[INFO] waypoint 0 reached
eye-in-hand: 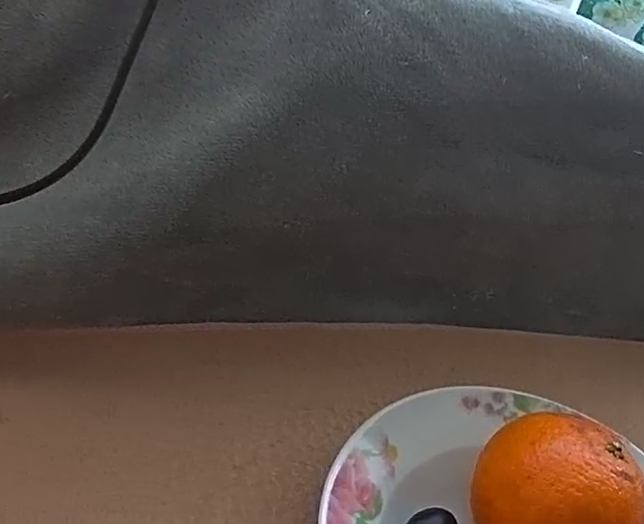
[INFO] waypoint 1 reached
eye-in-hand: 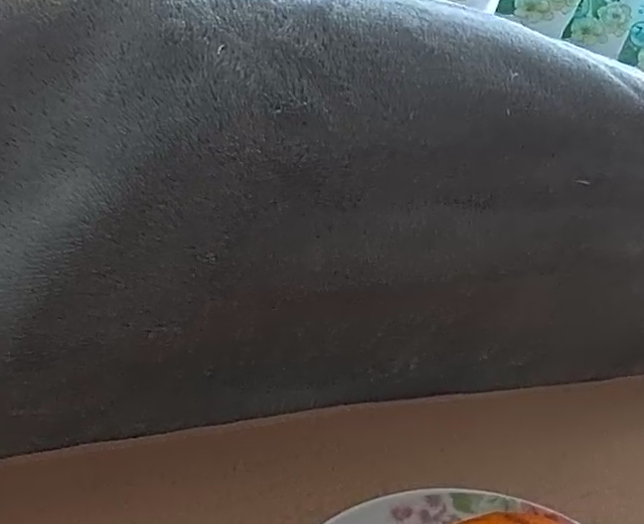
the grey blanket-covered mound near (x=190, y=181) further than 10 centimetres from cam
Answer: yes
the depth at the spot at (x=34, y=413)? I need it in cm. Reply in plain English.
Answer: The depth at the spot at (x=34, y=413) is 19.7 centimetres.
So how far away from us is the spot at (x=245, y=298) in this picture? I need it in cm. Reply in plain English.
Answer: From the viewpoint of this photo, the spot at (x=245, y=298) is 20.3 centimetres away.
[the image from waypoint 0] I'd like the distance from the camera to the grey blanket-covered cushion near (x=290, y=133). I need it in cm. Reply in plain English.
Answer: Measured from the camera, the grey blanket-covered cushion near (x=290, y=133) is 22.5 centimetres away.
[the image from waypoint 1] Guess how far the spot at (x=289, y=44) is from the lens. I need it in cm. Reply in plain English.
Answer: The depth of the spot at (x=289, y=44) is 16.7 centimetres.
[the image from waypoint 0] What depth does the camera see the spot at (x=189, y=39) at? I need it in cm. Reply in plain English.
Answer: The camera is separated from the spot at (x=189, y=39) by 20.7 centimetres.
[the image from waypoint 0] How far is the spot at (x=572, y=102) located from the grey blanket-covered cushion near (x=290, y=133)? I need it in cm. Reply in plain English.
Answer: Between the spot at (x=572, y=102) and the grey blanket-covered cushion near (x=290, y=133), the distance is 12.3 centimetres.
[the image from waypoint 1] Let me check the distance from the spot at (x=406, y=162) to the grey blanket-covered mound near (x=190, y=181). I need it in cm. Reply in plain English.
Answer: Straight-line distance, the spot at (x=406, y=162) to the grey blanket-covered mound near (x=190, y=181): 7.0 centimetres.
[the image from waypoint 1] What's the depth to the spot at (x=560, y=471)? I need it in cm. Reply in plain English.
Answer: The spot at (x=560, y=471) is at a depth of 26.7 centimetres.
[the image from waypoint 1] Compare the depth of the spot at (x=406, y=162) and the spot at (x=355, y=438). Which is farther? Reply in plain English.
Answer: Between the spot at (x=406, y=162) and the spot at (x=355, y=438), the greater distance from the camera belongs to the spot at (x=355, y=438).
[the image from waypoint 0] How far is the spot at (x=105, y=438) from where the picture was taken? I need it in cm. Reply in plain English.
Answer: The distance from the camera to the spot at (x=105, y=438) comes out to 22.3 centimetres.
